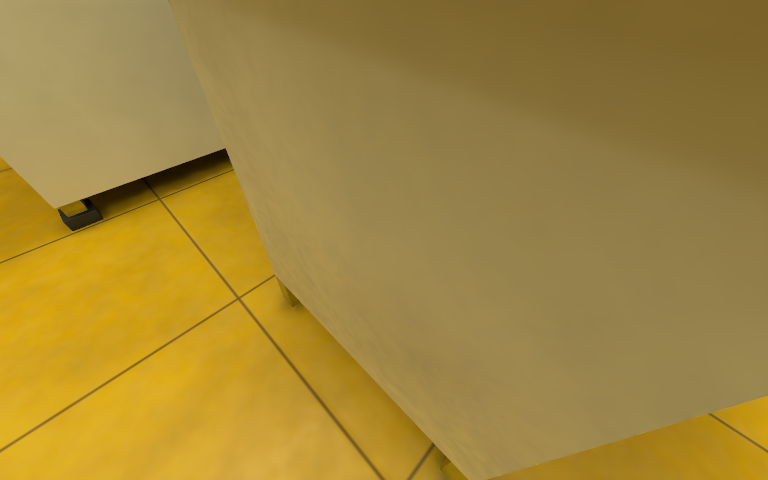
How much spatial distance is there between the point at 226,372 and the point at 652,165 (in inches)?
29.44

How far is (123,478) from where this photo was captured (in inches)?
19.85

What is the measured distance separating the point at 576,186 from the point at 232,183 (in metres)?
1.163

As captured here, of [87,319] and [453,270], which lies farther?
[87,319]

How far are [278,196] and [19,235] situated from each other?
1055 mm

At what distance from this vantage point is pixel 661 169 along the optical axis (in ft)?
0.333

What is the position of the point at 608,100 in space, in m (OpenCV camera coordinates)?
(0.078, -0.049, 0.102)

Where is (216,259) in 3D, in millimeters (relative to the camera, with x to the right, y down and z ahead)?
(-477, 56, 835)

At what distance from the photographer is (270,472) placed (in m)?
0.517

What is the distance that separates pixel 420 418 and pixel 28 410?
2.477ft

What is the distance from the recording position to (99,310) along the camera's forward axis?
71.5 centimetres

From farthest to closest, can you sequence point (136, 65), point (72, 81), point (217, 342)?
1. point (136, 65)
2. point (72, 81)
3. point (217, 342)

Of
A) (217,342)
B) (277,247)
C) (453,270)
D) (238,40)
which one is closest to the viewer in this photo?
(453,270)

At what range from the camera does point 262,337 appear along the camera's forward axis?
26.94 inches

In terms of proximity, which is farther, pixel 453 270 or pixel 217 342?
pixel 217 342

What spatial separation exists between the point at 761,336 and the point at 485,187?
0.115m

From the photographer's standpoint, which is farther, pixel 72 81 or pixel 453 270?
pixel 72 81

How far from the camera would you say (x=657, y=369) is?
0.459 ft

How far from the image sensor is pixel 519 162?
0.445ft

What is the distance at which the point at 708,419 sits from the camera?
0.602m

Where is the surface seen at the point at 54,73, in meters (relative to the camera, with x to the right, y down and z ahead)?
(-0.779, -0.394, 0.693)

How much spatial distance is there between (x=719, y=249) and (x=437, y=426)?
409 mm

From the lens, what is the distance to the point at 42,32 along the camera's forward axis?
2.133 ft
